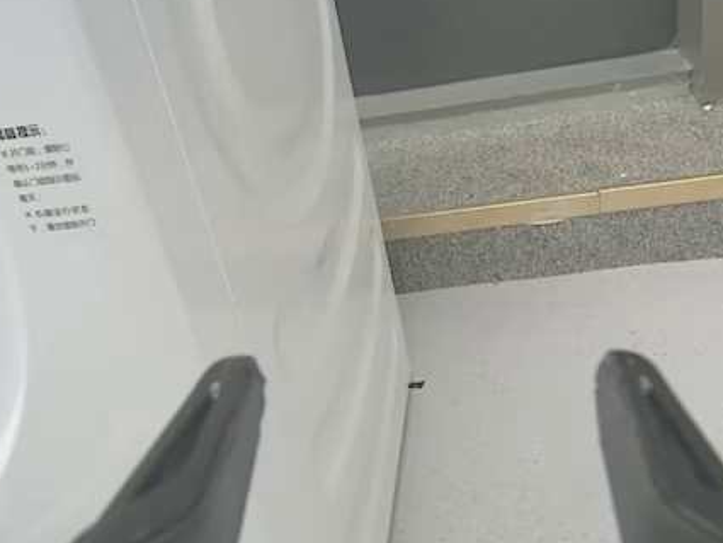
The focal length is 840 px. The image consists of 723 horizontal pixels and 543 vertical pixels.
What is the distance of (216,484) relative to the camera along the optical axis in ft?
0.295

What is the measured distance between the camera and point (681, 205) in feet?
3.251

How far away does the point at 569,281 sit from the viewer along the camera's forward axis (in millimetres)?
1035

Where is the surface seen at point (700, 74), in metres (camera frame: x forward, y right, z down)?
(1.091, 0.454, -0.266)

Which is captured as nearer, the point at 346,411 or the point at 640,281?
the point at 346,411

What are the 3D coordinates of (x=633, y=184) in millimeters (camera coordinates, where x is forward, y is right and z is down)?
(995, 329, -105)

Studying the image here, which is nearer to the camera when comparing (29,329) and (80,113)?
(80,113)

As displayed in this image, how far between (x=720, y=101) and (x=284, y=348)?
848mm

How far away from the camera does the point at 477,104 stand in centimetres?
118.0

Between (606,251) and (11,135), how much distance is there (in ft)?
2.704

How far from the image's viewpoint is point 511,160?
1064 mm

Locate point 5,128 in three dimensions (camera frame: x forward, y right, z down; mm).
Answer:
(337, -139, -56)

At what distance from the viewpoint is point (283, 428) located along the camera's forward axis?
475mm

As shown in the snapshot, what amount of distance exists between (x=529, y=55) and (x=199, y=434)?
1154 millimetres

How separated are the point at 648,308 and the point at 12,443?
0.732m

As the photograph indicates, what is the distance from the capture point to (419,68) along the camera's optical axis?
119.7cm

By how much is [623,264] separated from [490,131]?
24.7 centimetres

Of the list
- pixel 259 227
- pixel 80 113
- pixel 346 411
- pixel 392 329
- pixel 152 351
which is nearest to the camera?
pixel 80 113

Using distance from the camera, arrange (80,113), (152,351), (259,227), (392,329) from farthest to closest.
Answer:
(392,329) → (259,227) → (152,351) → (80,113)

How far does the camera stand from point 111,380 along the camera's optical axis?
1.307 feet

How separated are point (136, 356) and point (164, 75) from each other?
0.126m

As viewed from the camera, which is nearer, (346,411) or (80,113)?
(80,113)

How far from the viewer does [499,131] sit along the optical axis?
1098 mm
